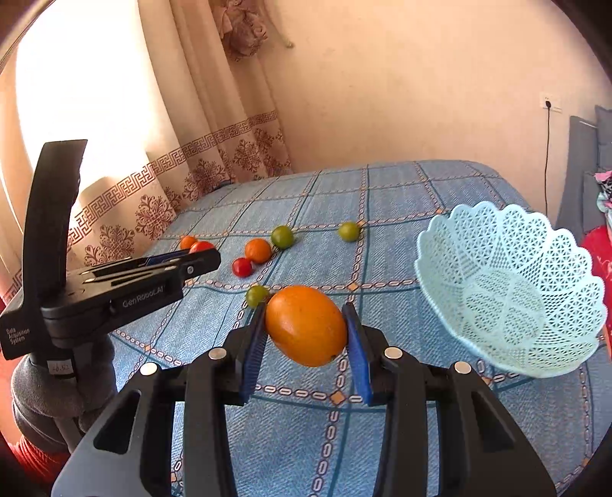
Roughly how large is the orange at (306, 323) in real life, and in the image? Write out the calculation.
Actual span: about 3.4 cm
Edges: (279, 349), (332, 300)
Apparent span = sqrt((332 - 279)^2 + (349 - 300)^2) = 72 px
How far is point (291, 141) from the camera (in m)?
1.19
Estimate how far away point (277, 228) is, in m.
0.36
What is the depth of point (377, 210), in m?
0.38
